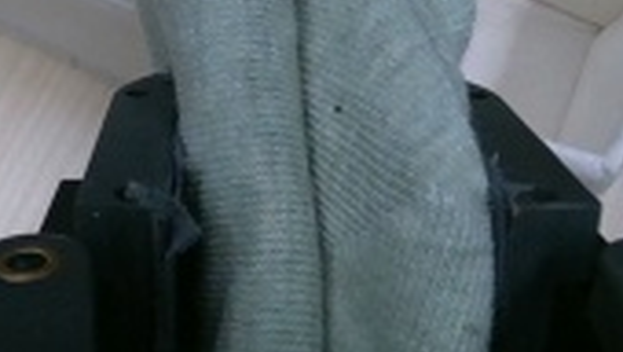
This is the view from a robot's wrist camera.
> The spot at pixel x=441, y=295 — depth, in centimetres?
8.0 centimetres
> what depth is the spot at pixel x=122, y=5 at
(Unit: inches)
8.6 inches
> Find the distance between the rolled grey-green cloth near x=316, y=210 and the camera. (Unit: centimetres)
8.6 centimetres
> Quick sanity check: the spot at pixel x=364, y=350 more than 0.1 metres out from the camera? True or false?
False
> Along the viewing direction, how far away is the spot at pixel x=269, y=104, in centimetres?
8.6 centimetres
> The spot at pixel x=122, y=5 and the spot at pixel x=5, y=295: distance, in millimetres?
164 millimetres
